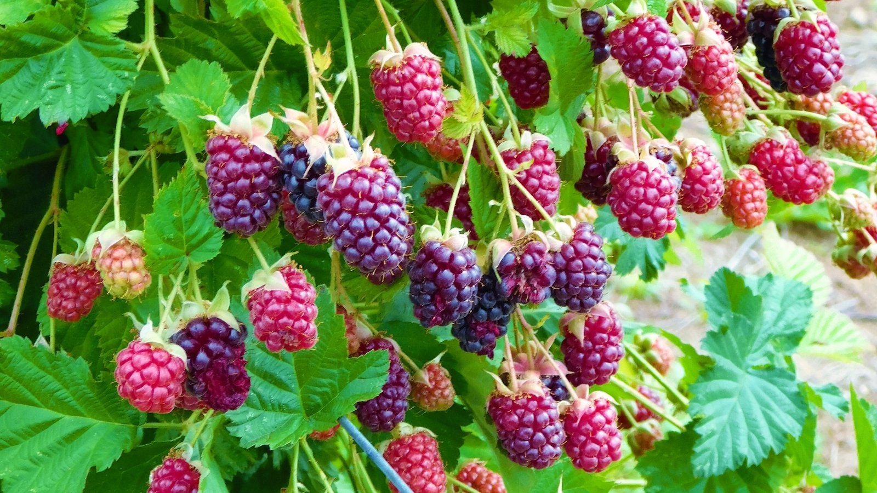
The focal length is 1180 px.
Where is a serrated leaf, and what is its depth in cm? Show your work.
Position in the image: (305, 385)
Endpoints: (233, 434), (384, 351)
Span in pixels = √((384 - 233)² + (434 - 351)²) = 172 px
Real span ≈ 5.0 cm
Distance = focal length × real span / span in pixels = 1180 × 5.0 / 172 = 34.3 cm
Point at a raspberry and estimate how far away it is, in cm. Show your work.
Position in the image: (368, 218)
Endpoints: (350, 169), (390, 281)
Span in pixels = √((390 - 350)² + (281 - 169)²) = 119 px
Real span ≈ 2.9 cm
Distance = focal length × real span / span in pixels = 1180 × 2.9 / 119 = 28.8 cm
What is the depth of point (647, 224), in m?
0.330
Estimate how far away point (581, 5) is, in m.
0.342
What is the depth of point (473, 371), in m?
0.378
